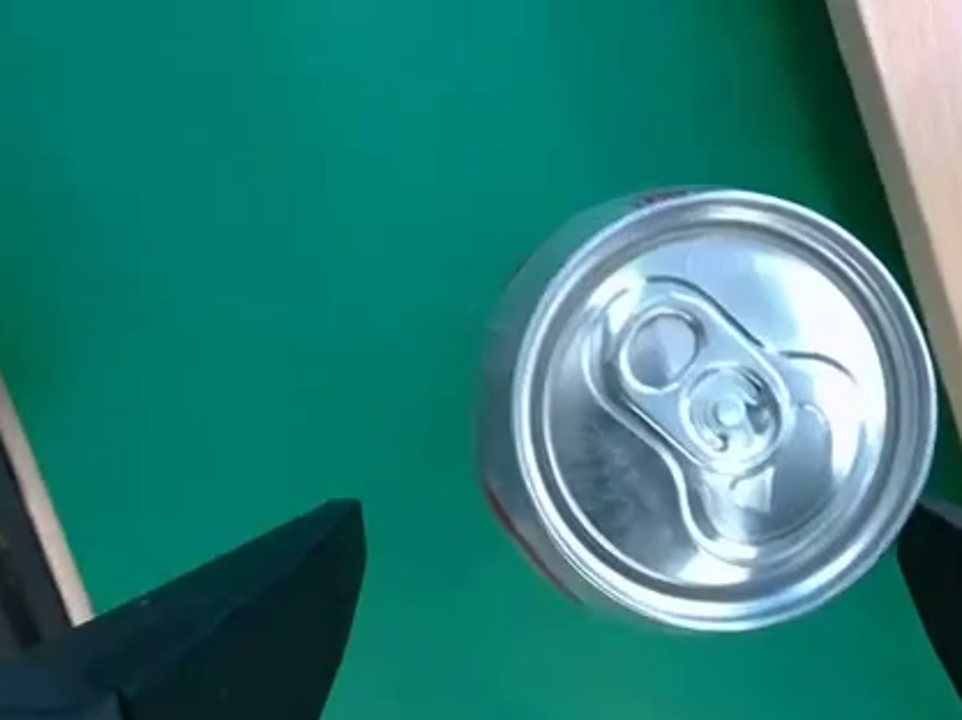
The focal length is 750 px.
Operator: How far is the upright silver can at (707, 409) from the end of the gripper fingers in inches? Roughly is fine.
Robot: 1
